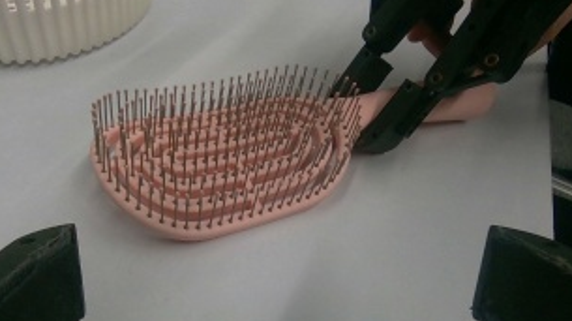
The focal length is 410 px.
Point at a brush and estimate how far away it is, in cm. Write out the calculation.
Location: (220, 160)
Endpoints: (98, 174), (356, 137)
Size in the image = sqrt((356 - 98)^2 + (174 - 137)^2) = 261 px
Physical size ≈ 12.2 cm
Distance = focal length * physical size / size in the image = 410 * 12.2 / 261 = 19.2 cm
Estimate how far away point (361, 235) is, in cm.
18.8
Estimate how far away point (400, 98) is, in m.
0.19
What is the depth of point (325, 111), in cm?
20.8
